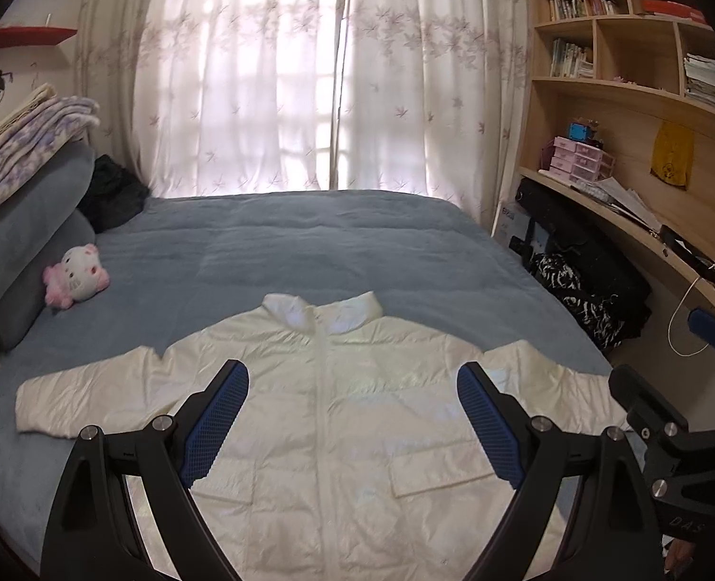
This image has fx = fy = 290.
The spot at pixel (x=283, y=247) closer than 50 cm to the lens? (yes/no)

No

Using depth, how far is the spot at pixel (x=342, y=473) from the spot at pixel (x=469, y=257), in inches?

About 37.1 in apart.

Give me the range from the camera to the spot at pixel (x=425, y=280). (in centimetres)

Approximately 92.1 cm.

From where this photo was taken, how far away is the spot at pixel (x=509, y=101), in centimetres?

134.6 cm.

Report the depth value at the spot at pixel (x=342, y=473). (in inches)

14.7 in, roughly.

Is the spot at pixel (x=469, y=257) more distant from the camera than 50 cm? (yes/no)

Yes

